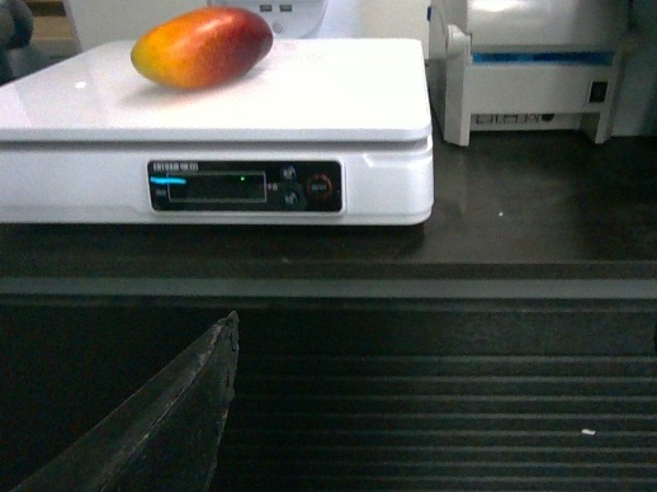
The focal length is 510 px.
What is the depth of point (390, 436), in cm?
42.9
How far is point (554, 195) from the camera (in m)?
0.439
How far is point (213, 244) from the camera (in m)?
0.370
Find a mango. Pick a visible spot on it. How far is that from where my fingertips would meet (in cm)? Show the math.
Where the fingertips would meet: pixel (438, 333), depth ~ 10.1 cm
Mango: pixel (203, 46), depth ~ 37.9 cm
Ahead = object depth - fingertip depth = 37.9 - 10.1 = 27.8 cm
Right of the fingertips ~ -14.9 cm
Down from the fingertips ~ -15.0 cm
Total distance = sqrt(ahead**2 + right**2 + down**2) = sqrt(27.8**2 + (-14.9)**2 + (-15.0)**2) = 34.9 cm
